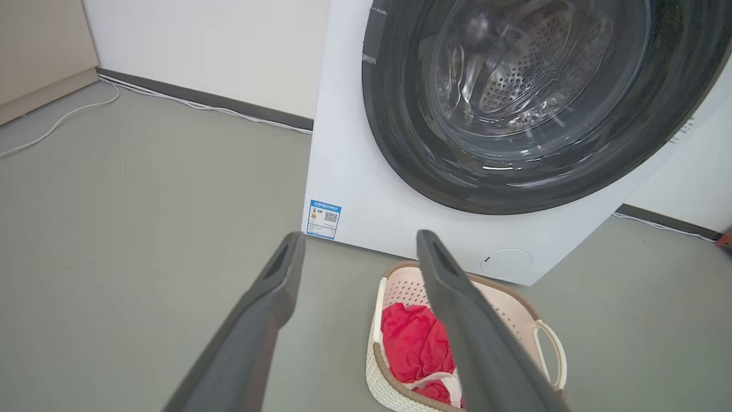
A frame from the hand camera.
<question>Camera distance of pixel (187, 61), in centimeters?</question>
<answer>105.6 cm, roughly.</answer>
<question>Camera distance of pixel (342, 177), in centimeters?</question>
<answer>58.8 cm, roughly.</answer>
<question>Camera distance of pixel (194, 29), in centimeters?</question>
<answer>97.4 cm, roughly.</answer>
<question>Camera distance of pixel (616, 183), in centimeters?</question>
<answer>50.8 cm, roughly.</answer>
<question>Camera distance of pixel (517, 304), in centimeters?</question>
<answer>54.3 cm, roughly.</answer>
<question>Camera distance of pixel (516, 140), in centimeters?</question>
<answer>51.4 cm, roughly.</answer>
